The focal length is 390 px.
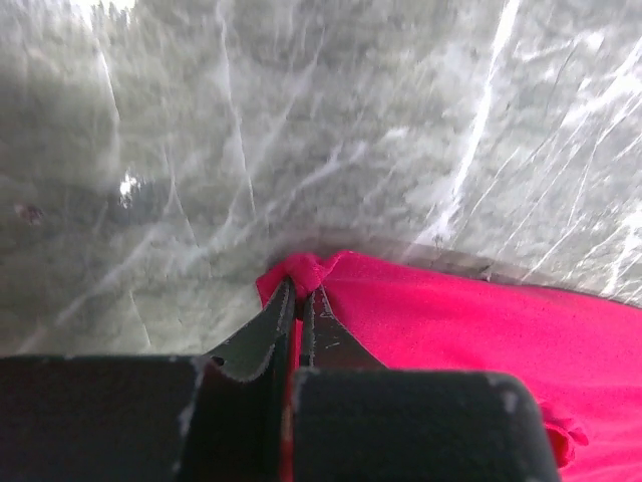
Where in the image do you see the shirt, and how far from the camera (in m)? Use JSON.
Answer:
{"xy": [471, 332], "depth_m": 0.197}

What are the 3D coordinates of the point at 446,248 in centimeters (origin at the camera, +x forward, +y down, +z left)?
(17.0, 0.2, -5.5)

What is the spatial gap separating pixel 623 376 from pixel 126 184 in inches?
12.17

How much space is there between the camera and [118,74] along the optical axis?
106 mm

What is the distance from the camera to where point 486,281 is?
18.7cm

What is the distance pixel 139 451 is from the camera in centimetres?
2.9

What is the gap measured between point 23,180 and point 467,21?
14.4cm

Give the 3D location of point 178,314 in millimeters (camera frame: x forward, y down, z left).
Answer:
(150, 27, 54)

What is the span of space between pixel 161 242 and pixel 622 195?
0.673 ft

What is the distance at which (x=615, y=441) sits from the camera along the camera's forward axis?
29.6 centimetres

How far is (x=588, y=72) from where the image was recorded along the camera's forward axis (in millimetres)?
146

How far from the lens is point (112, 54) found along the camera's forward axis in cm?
10.4

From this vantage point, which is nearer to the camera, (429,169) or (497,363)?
(429,169)

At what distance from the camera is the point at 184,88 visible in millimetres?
112

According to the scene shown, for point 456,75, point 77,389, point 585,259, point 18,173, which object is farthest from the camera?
point 585,259

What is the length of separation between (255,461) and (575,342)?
8.97 inches

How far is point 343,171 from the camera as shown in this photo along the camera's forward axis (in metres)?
0.139

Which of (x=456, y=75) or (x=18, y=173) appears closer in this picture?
(x=18, y=173)
